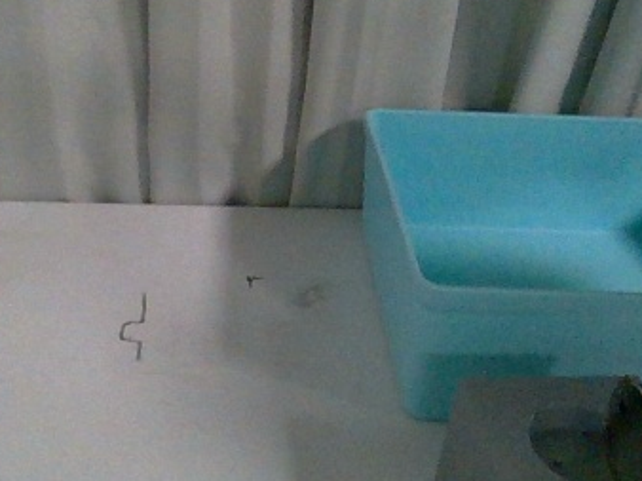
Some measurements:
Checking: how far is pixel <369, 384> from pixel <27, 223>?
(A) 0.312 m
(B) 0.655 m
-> (A) 0.312 m
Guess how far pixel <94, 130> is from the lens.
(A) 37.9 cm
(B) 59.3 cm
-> (B) 59.3 cm
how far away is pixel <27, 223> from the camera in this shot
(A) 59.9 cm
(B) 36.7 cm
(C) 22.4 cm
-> (A) 59.9 cm
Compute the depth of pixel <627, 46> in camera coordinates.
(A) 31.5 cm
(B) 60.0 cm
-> (B) 60.0 cm
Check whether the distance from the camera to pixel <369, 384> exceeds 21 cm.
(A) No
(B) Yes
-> (B) Yes
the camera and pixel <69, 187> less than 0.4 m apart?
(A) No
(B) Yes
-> (A) No
